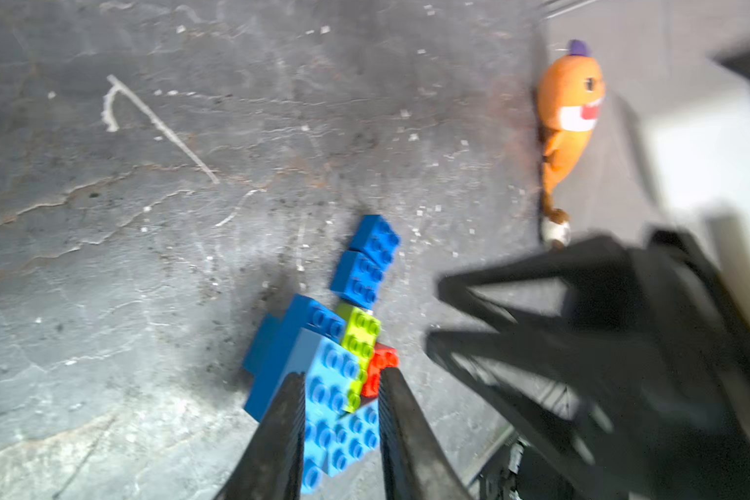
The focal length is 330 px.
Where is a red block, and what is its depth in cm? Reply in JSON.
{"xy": [384, 354], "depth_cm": 26.2}
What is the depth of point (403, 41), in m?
0.32
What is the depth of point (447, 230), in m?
0.37
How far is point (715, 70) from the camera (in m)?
0.08
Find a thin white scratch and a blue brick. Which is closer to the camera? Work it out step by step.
Thin white scratch: pixel (250, 192), depth ~ 20.7 cm
Blue brick: pixel (374, 241), depth ~ 25.5 cm
Compare the depths: 20.7 < 25.5
Answer: thin white scratch
